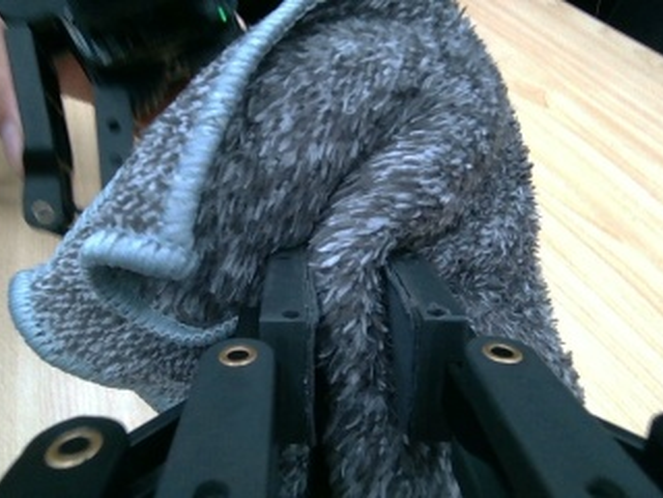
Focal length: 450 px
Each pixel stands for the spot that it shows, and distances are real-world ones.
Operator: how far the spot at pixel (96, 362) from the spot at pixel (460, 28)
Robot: My estimate is 10.0 cm.
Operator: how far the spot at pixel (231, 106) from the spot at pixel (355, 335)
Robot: My estimate is 4.6 cm.
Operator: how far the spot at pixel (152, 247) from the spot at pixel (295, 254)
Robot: My estimate is 2.7 cm.
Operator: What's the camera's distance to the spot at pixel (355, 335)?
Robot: The camera is 8.1 cm from the spot at pixel (355, 335).
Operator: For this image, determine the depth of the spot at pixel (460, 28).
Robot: 9.8 cm, roughly.
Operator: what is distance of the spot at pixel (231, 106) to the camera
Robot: Approximately 7.9 cm.
